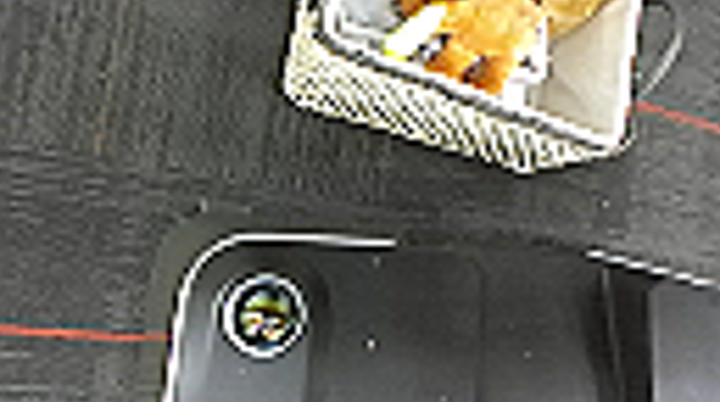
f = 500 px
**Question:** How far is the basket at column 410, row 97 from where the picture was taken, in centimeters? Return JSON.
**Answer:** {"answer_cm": 53.6}

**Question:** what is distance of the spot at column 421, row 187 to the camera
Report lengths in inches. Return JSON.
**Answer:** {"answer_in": 27.1}

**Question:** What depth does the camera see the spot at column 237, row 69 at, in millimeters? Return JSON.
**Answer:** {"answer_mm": 612}

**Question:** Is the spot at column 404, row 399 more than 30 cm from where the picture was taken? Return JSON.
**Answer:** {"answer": true}

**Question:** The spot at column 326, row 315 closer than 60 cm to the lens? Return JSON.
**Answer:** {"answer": true}

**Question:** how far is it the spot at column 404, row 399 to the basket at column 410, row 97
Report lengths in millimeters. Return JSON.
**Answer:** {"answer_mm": 311}

